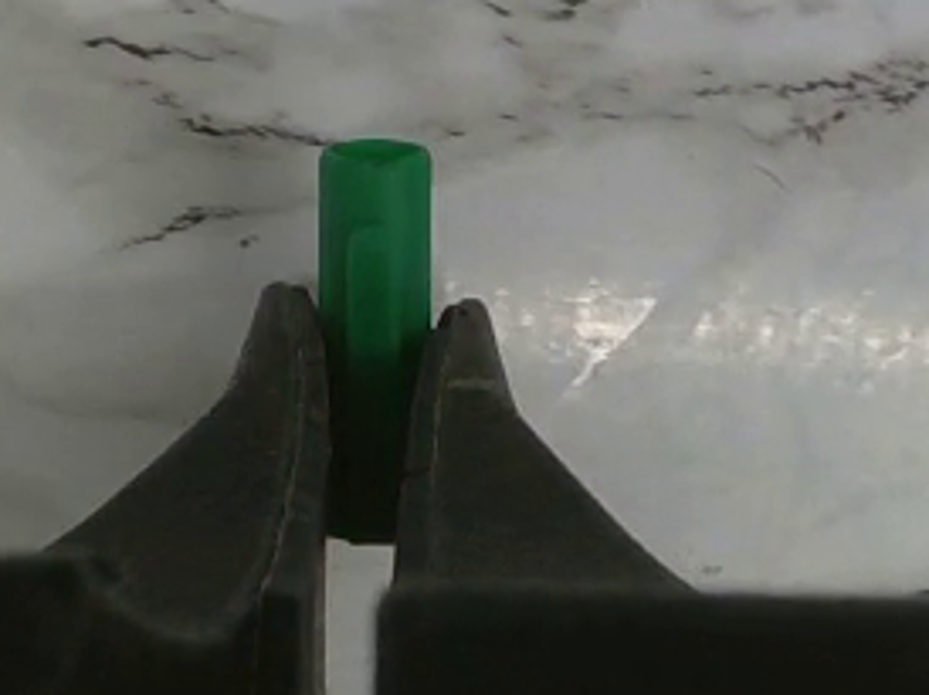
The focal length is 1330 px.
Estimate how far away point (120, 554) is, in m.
0.079
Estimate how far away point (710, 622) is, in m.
0.033
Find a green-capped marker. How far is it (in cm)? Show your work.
Pixel: (378, 181)
Endpoints: (374, 140), (374, 540)
Size in the image = 540 - 140 = 400 px
Real size: about 3.8 cm
Depth = focal length * real size / size in the image = 1330 * 3.8 / 400 = 12.6 cm
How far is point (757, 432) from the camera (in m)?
0.173
